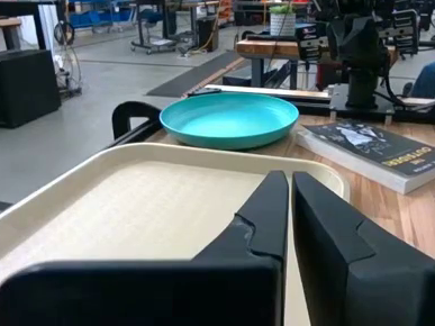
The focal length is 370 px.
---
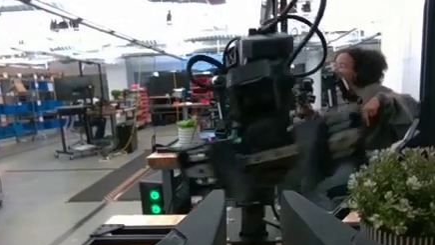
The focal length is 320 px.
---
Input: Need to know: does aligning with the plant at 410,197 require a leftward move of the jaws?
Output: no
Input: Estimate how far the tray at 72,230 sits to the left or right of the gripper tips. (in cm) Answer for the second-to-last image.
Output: 22.0 centimeters to the left
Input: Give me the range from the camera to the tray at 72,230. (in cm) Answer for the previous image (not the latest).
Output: 39.4 centimeters
